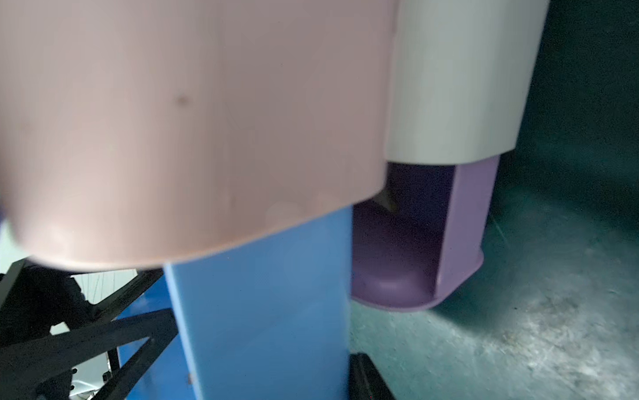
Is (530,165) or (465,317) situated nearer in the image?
(530,165)

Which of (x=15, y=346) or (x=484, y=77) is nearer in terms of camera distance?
(x=484, y=77)

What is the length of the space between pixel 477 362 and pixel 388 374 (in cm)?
6.2

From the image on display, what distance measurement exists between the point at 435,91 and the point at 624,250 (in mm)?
92

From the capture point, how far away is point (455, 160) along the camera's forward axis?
88mm

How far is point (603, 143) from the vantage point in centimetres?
11.2

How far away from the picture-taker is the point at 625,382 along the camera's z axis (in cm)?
11.6

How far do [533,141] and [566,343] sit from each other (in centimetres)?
7.5

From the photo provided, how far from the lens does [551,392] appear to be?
0.132m

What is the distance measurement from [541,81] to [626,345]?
0.092 m

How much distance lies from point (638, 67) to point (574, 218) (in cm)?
4.8

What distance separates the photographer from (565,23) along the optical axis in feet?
0.377

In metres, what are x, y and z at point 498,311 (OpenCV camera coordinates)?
(0.080, 0.047, 0.143)

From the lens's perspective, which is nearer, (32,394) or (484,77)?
(484,77)

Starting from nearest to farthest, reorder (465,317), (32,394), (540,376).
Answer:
(32,394), (540,376), (465,317)

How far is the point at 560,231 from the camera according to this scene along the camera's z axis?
12.3 cm

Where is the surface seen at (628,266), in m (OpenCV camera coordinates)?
(0.103, 0.021, 0.112)

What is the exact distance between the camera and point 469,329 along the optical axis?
0.154m

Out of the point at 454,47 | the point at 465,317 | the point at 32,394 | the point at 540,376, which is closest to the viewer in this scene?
the point at 454,47

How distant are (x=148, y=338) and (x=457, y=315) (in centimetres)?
16.1

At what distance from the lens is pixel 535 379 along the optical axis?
5.35 inches

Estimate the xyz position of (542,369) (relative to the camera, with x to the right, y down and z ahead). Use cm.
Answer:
(9.2, 6.6, 13.3)

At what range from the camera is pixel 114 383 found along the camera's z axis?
134 mm
